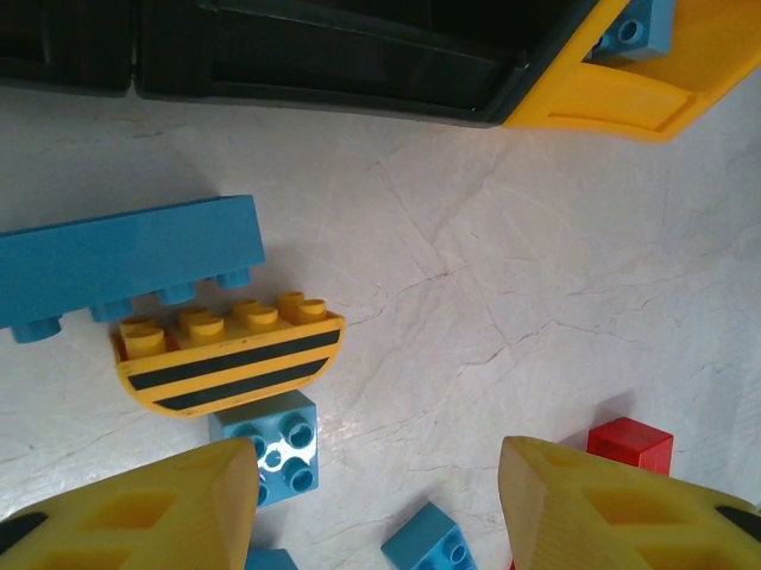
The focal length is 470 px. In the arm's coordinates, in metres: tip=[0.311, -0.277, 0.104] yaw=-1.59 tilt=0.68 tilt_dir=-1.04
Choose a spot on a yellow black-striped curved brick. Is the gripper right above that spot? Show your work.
Yellow black-striped curved brick: pixel (225, 358)
Spot straight below the gripper: (274, 391)
Offset right in the picture ≈ -0.014 m
Offset up in the picture ≈ 0.012 m
Picture right, in the arm's axes = (cos(yaw), sin(yaw)) = (cos(-1.59), sin(-1.59)) = (-0.019, -1.000)
Picture up, in the arm's axes = (-sin(yaw), cos(yaw)) = (1.000, -0.019)
Move = offset right × picture right + offset up × picture up = -0.014 × (-0.019, -1.000) + 0.012 × (1.000, -0.019) = (0.012, 0.014) m
Target = tip + move = (0.311, -0.277) + (0.012, 0.014) = (0.323, -0.263) m
Distance to move = √(0.012² + 0.014²) = 0.018 m
Lined up (within 0.02 m)? 0.018 < 0.02, so yes
